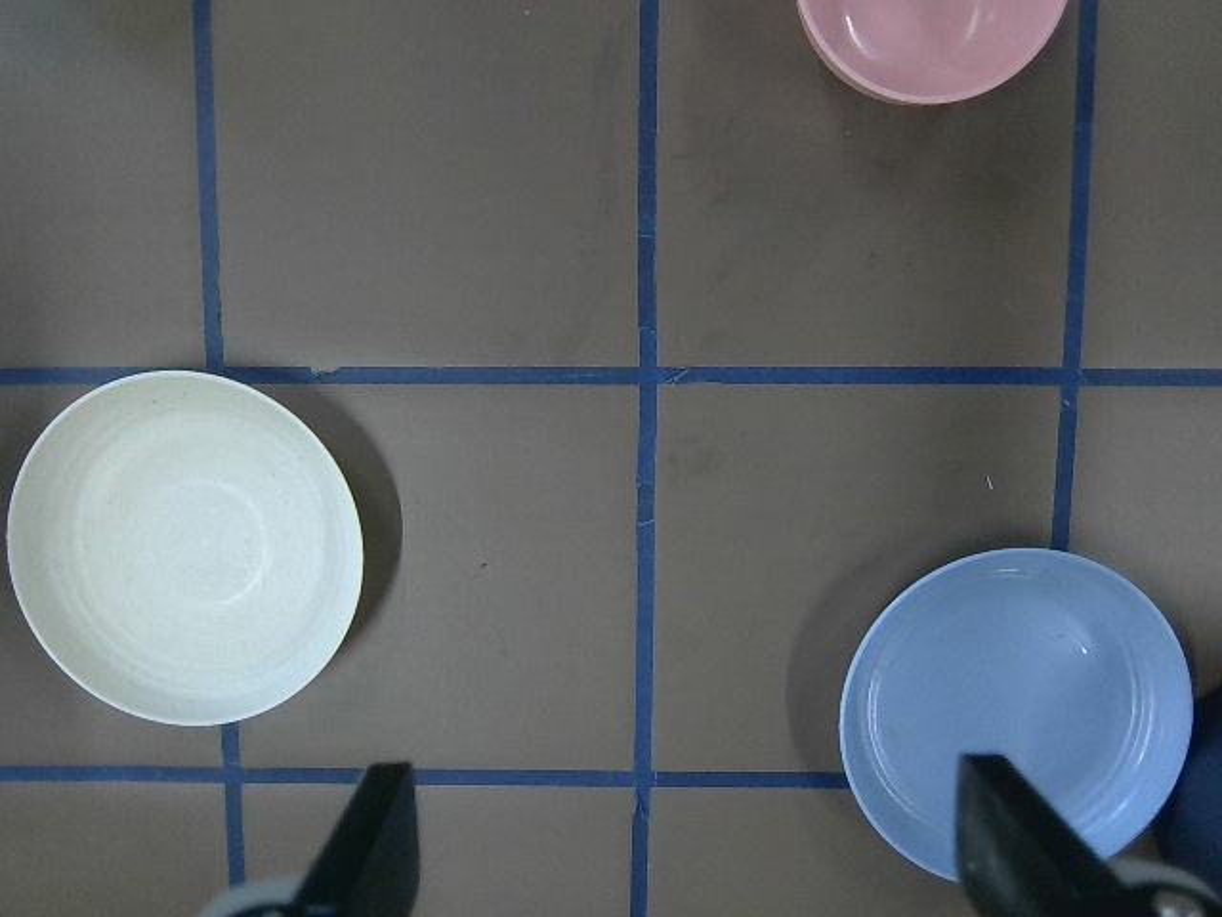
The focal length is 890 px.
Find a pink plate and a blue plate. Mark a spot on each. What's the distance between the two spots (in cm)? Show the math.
Pink plate: at (923, 52), depth ≈ 47.5 cm
Blue plate: at (1028, 654), depth ≈ 51.4 cm
Difference in the image plane ≈ 33.9 cm
Depth difference = 51.4 - 47.5 = 3.9 cm
Total distance = √(difference in the image plane² + depth difference²) = √(33.9² + 3.9²) = 34.1 cm
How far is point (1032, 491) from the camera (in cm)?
50.8
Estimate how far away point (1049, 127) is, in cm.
48.4
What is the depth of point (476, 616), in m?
0.522
